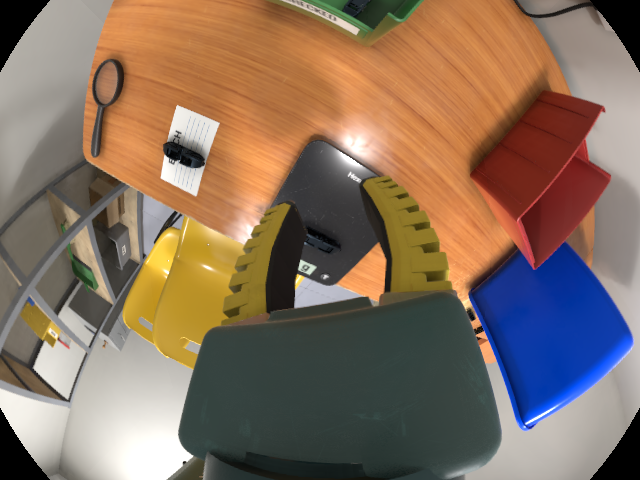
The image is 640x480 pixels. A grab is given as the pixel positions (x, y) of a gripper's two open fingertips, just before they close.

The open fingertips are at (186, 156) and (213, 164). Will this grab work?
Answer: No

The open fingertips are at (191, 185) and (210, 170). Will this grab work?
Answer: No

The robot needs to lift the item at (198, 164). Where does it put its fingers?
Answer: [[182, 171], [190, 134]]

